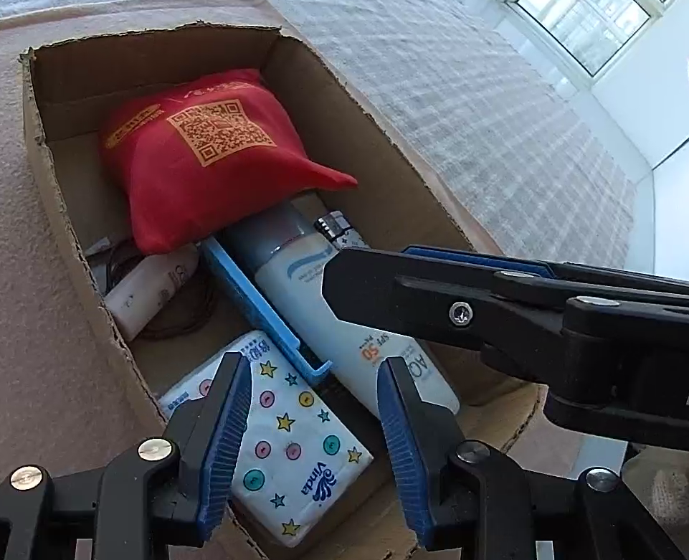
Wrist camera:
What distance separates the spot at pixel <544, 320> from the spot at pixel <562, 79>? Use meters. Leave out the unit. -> 1.150
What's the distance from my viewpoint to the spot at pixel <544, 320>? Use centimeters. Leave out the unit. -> 7.5
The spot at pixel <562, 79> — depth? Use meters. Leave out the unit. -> 0.954
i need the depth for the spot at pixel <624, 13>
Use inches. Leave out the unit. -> 38.5
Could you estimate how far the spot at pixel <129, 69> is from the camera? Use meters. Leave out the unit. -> 0.195
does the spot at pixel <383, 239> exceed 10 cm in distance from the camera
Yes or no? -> yes
